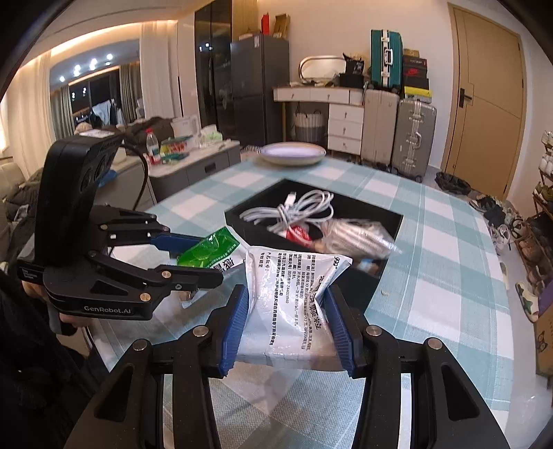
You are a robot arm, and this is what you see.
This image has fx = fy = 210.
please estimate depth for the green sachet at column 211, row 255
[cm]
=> It's roughly 18.3 cm from the lens.
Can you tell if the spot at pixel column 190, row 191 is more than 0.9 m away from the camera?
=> No.
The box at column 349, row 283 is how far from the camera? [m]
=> Maybe 0.174 m.
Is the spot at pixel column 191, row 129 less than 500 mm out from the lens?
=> No.
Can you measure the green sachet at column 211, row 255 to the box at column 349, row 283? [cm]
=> roughly 12.4 cm
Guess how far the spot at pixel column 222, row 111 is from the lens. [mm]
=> I'd say 2444 mm.
